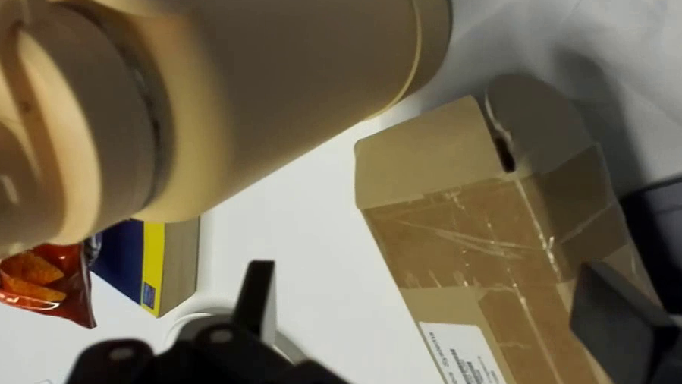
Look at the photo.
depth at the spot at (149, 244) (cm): 47.4
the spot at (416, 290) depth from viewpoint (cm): 33.3
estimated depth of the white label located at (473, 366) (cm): 32.4
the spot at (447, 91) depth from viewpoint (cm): 33.9
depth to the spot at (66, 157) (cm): 14.9
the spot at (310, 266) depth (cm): 45.1
